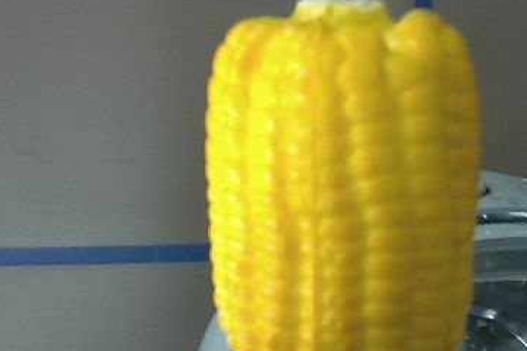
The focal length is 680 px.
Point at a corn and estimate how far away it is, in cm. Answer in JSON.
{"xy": [344, 123], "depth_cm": 11.2}
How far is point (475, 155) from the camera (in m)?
0.12
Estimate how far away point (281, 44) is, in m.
0.12
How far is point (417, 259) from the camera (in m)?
0.12
